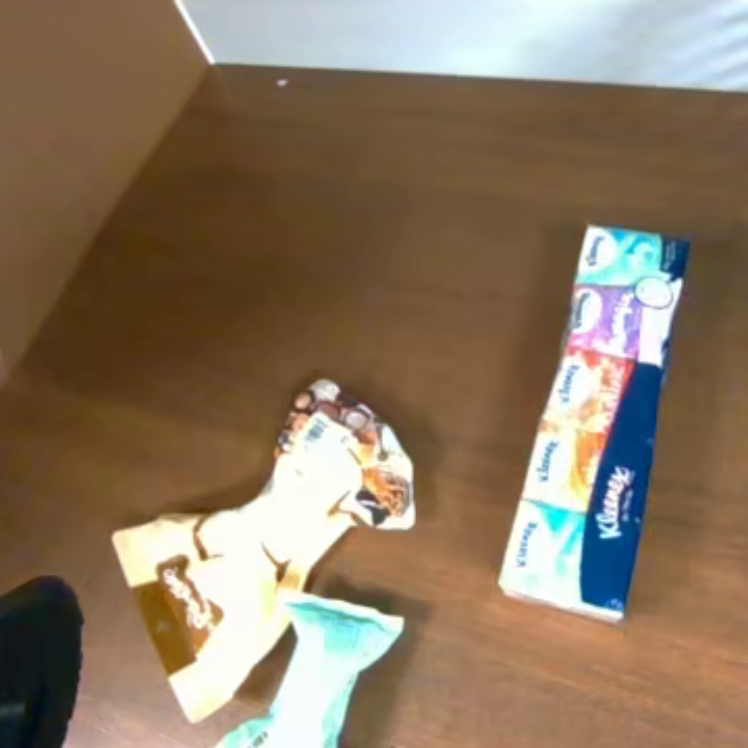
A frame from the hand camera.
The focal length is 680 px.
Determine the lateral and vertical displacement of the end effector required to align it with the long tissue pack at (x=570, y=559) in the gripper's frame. 0.065 meters right and 0.198 meters down
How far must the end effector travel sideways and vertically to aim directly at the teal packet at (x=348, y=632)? 0.071 meters left and 0.264 meters down
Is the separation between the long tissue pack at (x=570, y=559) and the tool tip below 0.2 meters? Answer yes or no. no
